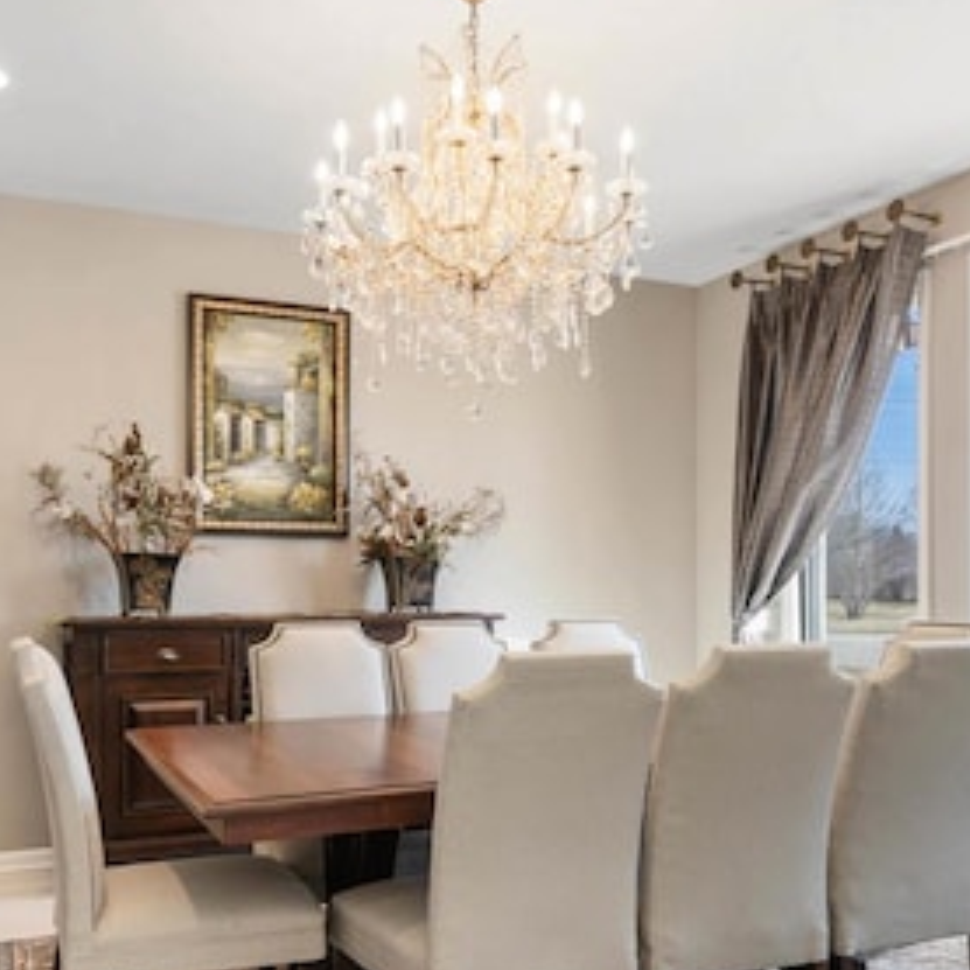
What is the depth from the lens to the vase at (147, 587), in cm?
419.9
